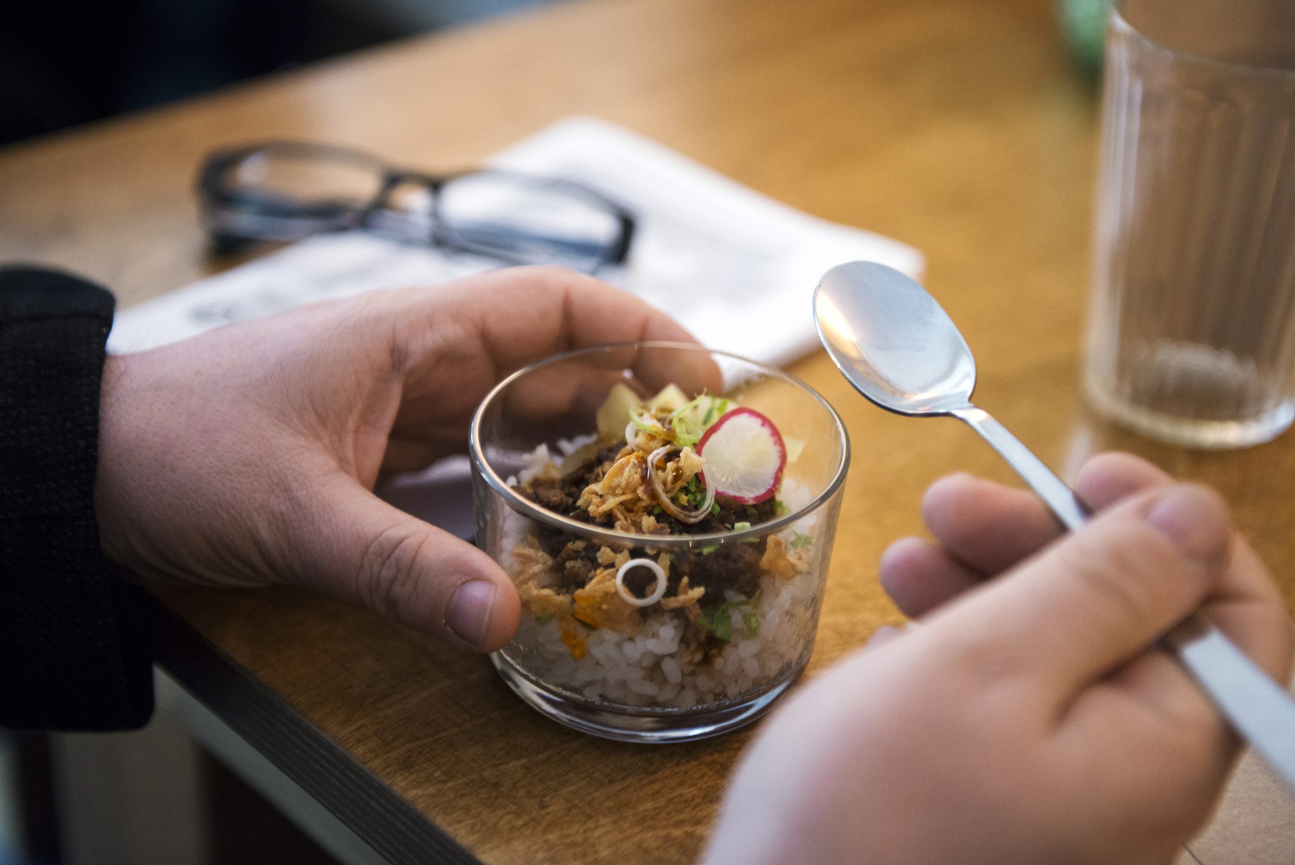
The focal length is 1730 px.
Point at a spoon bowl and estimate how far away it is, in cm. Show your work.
Position in the image: (893, 339)
Edges: (824, 276), (965, 407)
Apparent size = sqrt((965 - 824)^2 + (407 - 276)^2) = 192 px
True size: about 4.2 cm
Depth = focal length * true size / apparent size = 1730 * 4.2 / 192 = 37.8 cm
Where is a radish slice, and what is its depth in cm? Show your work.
Position in the image: (743, 456)
Edges: (734, 409), (752, 504)
Apparent size = sqrt((752 - 734)^2 + (504 - 409)^2) = 97 px
True size: about 2.0 cm
Depth = focal length * true size / apparent size = 1730 * 2.0 / 97 = 35.7 cm
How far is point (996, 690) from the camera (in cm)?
28.7
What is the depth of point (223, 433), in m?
0.39
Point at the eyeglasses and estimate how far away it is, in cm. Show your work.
Position in the image: (408, 205)
Edges: (198, 181), (634, 232)
Apparent size = sqrt((634 - 198)^2 + (232 - 181)^2) = 439 px
True size: about 14.8 cm
Depth = focal length * true size / apparent size = 1730 * 14.8 / 439 = 58.3 cm
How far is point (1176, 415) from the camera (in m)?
0.47
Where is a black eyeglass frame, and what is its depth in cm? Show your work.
Position in the image: (380, 203)
Edges: (201, 192), (632, 215)
Apparent size = sqrt((632 - 201)^2 + (215 - 192)^2) = 432 px
True size: about 14.4 cm
Depth = focal length * true size / apparent size = 1730 * 14.4 / 432 = 57.7 cm
